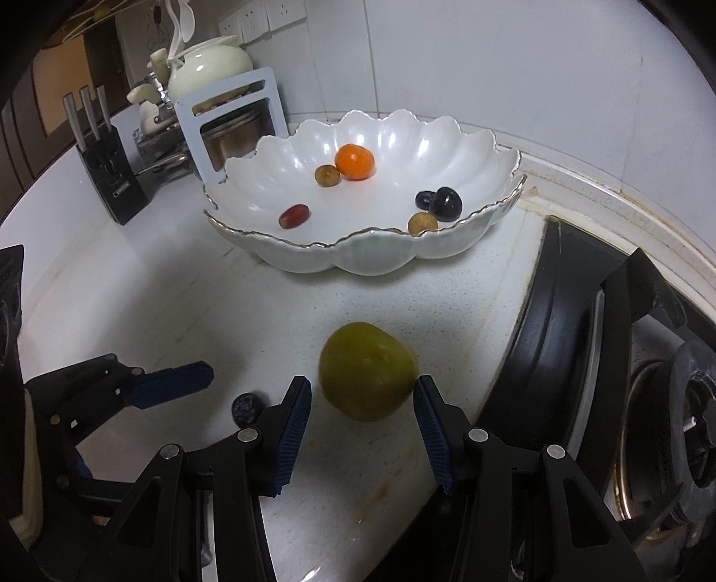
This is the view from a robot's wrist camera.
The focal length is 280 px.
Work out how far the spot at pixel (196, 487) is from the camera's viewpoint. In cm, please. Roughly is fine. 6 cm.
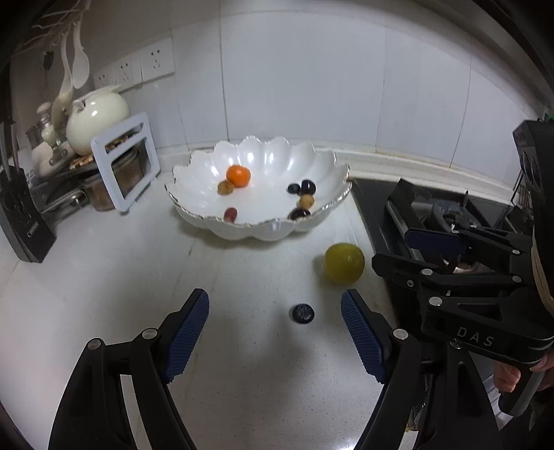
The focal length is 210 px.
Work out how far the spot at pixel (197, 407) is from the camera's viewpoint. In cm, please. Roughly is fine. 14 cm.
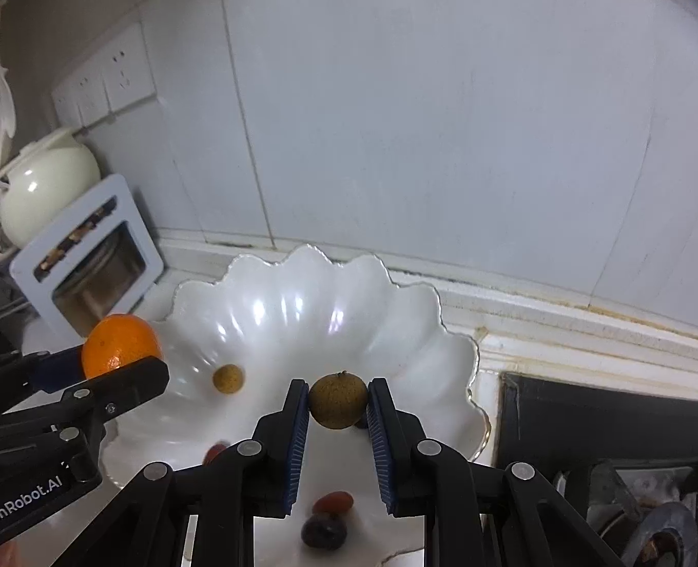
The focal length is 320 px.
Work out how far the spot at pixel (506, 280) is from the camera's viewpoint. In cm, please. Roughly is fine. 27 cm.
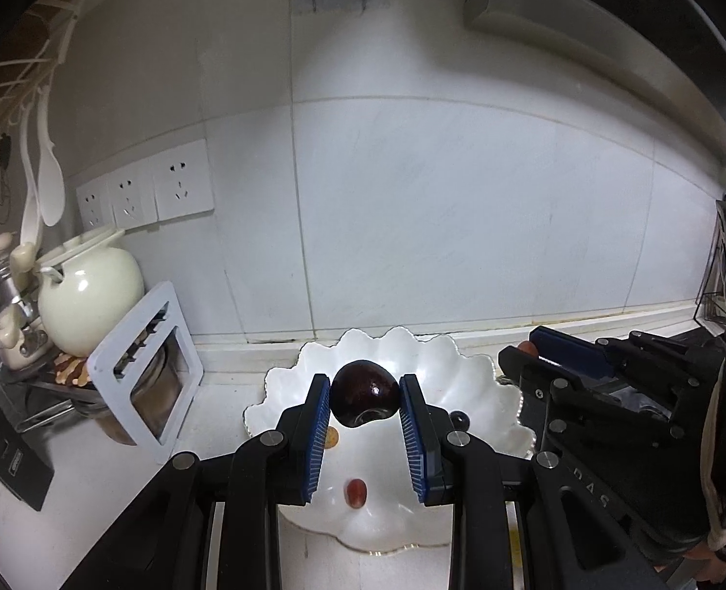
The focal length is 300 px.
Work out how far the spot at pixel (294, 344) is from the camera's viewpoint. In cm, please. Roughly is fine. 41 cm.
